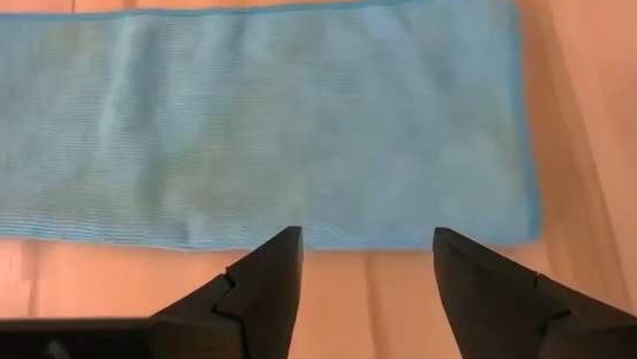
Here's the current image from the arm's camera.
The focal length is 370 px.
Is pixel (290, 278) more in the foreground than pixel (119, 307)?
Answer:
Yes
What's the camera's distance to pixel (551, 289)? Round it.
Answer:
About 7 centimeters
From this vantage point, how far off is pixel (393, 140)? Round it.
Answer:
About 20 centimeters
Work out how far pixel (118, 182) is from the camera's viewpoint. Round it.
Answer:
About 22 centimeters
